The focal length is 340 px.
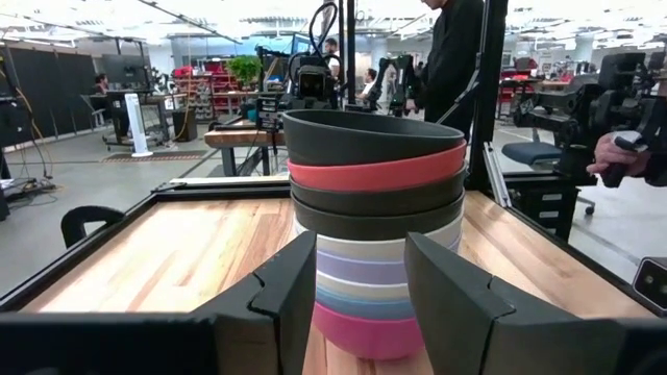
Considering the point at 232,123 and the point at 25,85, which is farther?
the point at 25,85

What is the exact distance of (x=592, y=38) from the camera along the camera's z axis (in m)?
4.781

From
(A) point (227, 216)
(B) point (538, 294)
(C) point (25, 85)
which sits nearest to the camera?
(B) point (538, 294)

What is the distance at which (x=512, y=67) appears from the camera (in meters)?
4.854

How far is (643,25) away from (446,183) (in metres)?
6.498

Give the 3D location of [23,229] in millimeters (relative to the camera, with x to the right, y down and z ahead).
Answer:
(-2584, 325, 2763)

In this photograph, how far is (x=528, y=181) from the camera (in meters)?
0.797

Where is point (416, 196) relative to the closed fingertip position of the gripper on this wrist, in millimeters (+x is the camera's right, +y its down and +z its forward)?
(46, -15, 126)

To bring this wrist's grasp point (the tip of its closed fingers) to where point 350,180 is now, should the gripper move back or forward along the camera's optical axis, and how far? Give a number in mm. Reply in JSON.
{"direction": "forward", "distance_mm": 121}

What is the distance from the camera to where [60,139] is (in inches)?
208.66

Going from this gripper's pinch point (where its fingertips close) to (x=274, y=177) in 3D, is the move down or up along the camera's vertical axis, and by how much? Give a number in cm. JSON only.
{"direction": "up", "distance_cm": 5.2}

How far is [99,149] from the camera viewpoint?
5.438 m

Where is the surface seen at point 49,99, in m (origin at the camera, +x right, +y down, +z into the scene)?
(-4.252, -1.352, 4.957)

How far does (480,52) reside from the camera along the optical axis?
2.314 feet

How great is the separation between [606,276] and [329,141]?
17.61 inches

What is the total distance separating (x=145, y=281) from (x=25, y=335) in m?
0.485

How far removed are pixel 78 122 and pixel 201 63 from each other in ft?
7.342

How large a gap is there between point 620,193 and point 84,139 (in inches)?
296.36

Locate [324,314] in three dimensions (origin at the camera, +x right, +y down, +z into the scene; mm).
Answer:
(-9, 103, 282)

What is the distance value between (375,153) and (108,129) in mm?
7086

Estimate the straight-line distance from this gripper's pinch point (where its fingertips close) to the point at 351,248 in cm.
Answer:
14.0

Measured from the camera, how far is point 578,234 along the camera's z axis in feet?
8.372

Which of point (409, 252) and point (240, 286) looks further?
point (409, 252)

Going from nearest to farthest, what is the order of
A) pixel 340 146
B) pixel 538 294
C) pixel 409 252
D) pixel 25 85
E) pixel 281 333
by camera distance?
pixel 281 333, pixel 409 252, pixel 340 146, pixel 538 294, pixel 25 85

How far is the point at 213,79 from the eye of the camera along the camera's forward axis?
5323 mm

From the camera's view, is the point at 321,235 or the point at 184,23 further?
the point at 184,23

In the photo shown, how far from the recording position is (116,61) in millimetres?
5167
